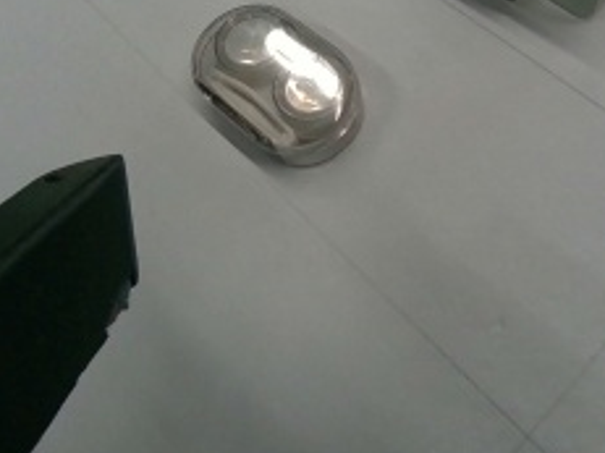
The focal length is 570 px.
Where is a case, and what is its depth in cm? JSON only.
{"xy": [278, 82], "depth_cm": 18.9}
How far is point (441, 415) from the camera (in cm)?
15.9
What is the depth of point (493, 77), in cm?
19.7
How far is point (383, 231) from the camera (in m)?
0.181
